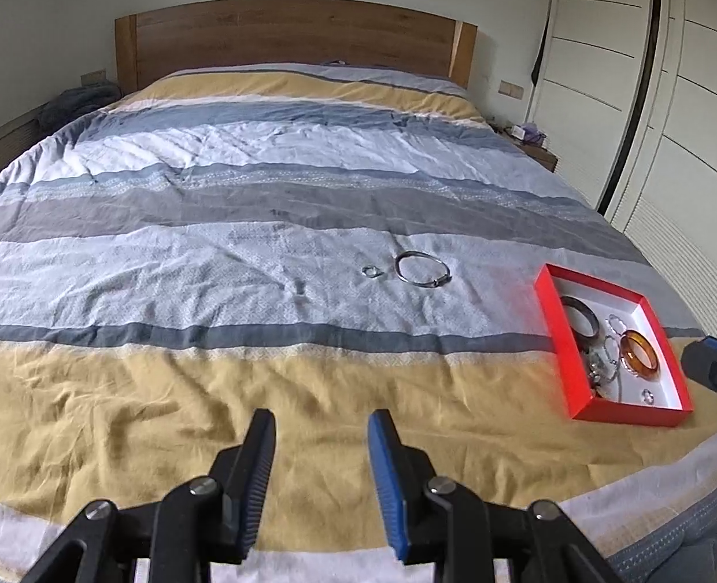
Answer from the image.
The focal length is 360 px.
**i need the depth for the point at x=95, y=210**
About 17.6 inches.

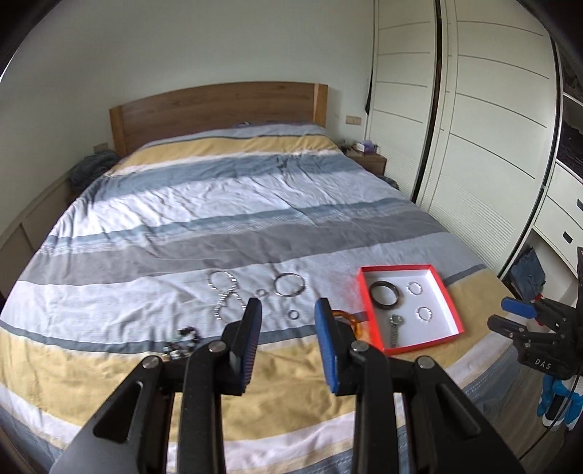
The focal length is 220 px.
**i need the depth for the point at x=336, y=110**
About 69.5 inches.

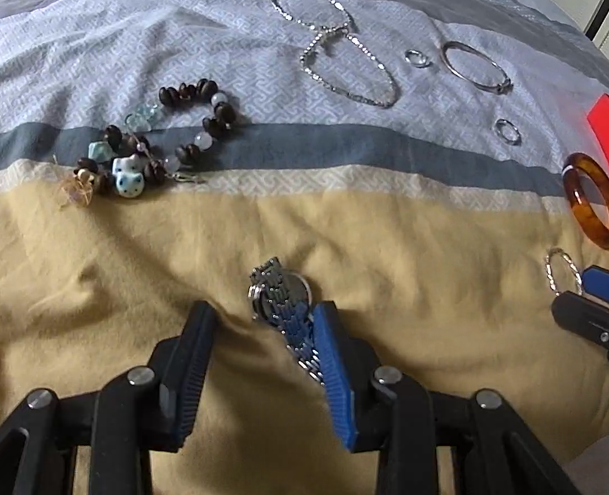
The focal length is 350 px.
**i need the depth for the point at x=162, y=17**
About 7.2 inches.

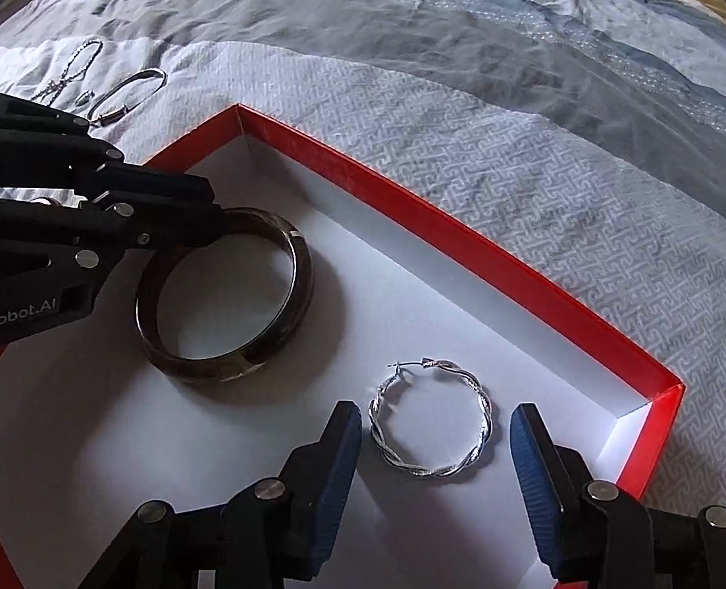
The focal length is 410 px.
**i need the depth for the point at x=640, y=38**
About 12.5 inches.

